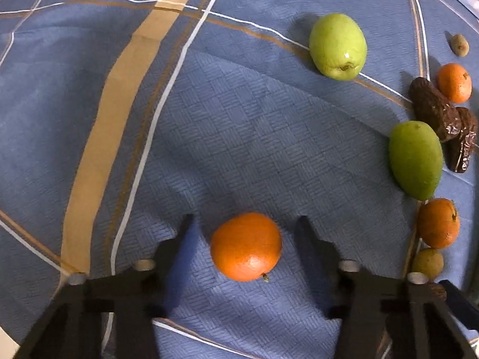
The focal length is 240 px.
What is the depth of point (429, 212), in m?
0.120
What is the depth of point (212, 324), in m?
0.112
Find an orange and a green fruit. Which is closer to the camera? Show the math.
Orange: at (245, 247), depth ≈ 9.7 cm
Green fruit: at (337, 46), depth ≈ 12.2 cm
Comparison: 9.7 < 12.2
Closer: orange
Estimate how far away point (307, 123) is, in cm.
14.1
